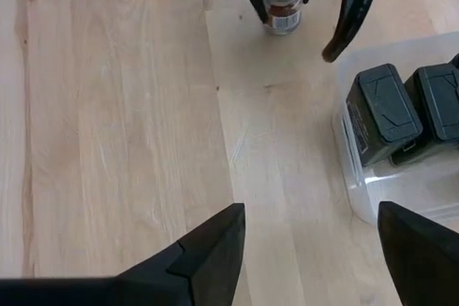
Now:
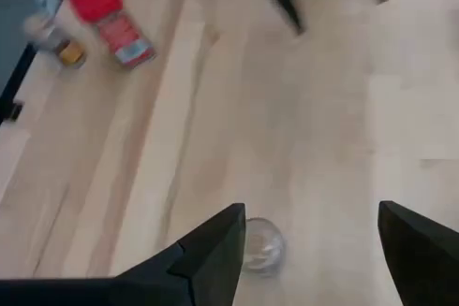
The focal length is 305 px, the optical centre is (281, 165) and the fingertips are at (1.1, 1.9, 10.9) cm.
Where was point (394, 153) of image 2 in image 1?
[237, 83]
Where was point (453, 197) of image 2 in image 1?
[294, 128]
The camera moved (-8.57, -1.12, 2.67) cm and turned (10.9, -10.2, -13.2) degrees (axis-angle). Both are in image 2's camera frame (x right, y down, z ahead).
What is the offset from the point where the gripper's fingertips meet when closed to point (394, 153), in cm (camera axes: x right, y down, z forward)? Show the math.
Match in image 1: (237, 83)
Lens distortion: small
Corrected for the turn = (237, 83) rotated by (-10.9, 10.2, 13.2) degrees = (304, 141)
Parallax in x = 304 - 394 = -90 px
Pixels from centre = 304 - 281 = 23 px
Depth = (focal length * move right - pixels from centre * move ahead) / parallax = (305 * (-8.57) - 23 * 2.67) / (-90) = (-2613.85 - 61.41) / (-90) = -2675.26 / (-90) = 29.7 cm
Right of the camera = (x - centre x) * depth / focal length = (394 - 281) * 29.7 / 305 = 11.0 cm
Down from the camera = (y - centre y) * depth / focal length = (153 - 165) * 29.7 / 305 = -1.2 cm
Offset = (right, down, depth) - fingertips = (11.0, -1.2, 29.7) - (1.1, 1.9, 10.9) = (9.9, -3.1, 18.8) cm
Would closing now pinch that exact spot? no
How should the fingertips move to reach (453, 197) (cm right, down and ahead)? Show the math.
Match in image 1: (294, 128)
Lens distortion: small
Corrected for the turn = (294, 128) rotated by (-10.9, 10.2, 13.2) degrees = (351, 196)
Parallax in x = 351 - 453 = -102 px
Pixels from centre = 351 - 281 = 70 px
Depth = (focal length * move right - pixels from centre * move ahead) / parallax = (305 * (-8.57) - 70 * 2.67) / (-102) = (-2613.85 - 186.9) / (-102) = -2800.75 / (-102) = 27.5 cm
Right of the camera ≈ 15.7 cm
Down from the camera ≈ 3.0 cm
Offset = (right, down, depth) - fingertips = (15.7, 3.0, 27.5) - (1.1, 1.9, 10.9) = (14.6, 1.1, 16.6) cm
Would closing now pinch that exact spot? no
